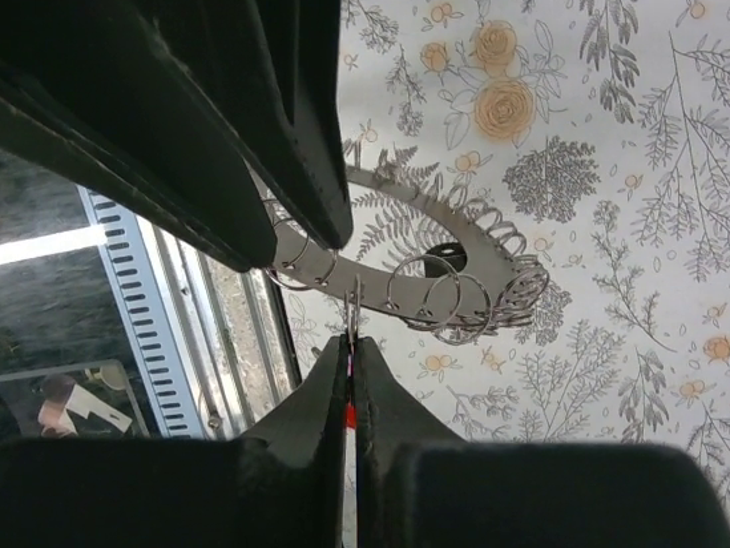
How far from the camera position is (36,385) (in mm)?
455

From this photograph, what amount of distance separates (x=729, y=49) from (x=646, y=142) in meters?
0.069

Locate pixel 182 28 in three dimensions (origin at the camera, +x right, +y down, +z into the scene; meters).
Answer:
(-0.023, -0.031, 0.064)

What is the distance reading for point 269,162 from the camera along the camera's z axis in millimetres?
88

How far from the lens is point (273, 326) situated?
0.416 metres

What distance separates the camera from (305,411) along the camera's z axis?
88 mm

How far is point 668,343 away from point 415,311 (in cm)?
31.3

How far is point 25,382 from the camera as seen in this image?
455 millimetres

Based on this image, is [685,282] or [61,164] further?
[685,282]

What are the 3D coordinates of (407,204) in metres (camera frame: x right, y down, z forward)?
(0.030, -0.050, 0.375)

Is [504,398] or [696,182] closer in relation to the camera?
[696,182]

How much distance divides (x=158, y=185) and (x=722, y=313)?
41.2cm

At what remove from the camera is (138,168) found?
89mm

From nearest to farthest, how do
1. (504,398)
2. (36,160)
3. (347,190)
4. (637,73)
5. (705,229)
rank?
(36,160) → (347,190) → (637,73) → (705,229) → (504,398)

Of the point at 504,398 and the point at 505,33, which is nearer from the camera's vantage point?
the point at 505,33

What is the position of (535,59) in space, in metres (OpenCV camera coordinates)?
(0.110, -0.139, 0.339)

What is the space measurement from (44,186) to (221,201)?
0.363 m

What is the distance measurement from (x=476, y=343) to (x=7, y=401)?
0.422 meters

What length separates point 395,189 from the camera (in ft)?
1.223

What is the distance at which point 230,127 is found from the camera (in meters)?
0.080

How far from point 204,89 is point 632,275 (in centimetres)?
37.1

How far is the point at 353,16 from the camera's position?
0.342 metres

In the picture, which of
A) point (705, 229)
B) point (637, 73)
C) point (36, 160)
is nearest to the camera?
point (36, 160)
